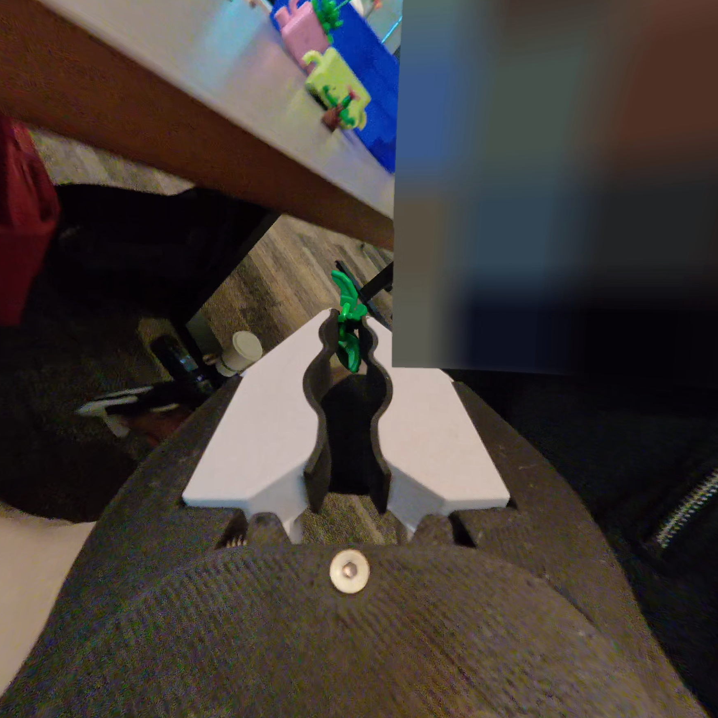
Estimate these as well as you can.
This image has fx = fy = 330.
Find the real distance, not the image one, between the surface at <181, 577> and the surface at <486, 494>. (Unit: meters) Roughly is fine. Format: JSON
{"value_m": 0.05}
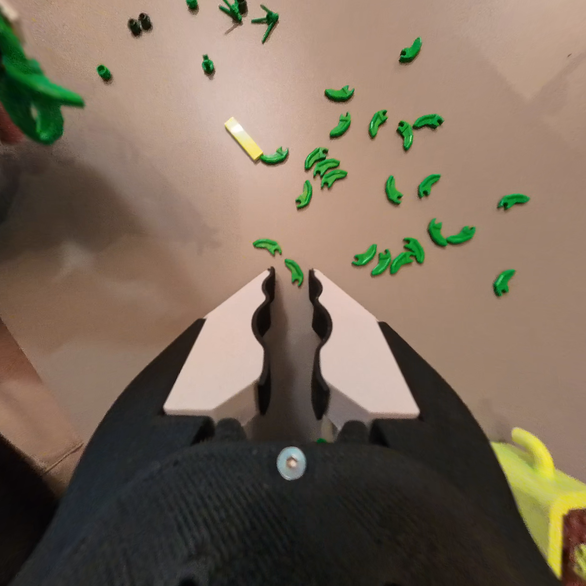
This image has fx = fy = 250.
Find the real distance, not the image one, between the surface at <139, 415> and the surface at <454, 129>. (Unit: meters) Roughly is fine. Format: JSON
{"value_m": 0.23}
